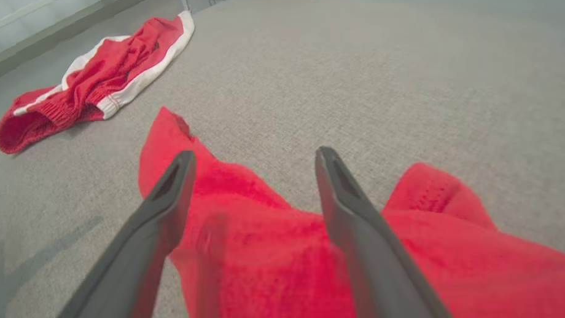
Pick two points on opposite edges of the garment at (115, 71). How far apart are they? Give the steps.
Physical span ≈ 28.4 cm
Edges: (1, 150), (192, 19)
Span in the image = √((192 - 1)² + (150 - 19)²) = 232 px
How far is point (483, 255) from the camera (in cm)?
9.6
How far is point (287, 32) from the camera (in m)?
0.329
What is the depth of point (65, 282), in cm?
18.3
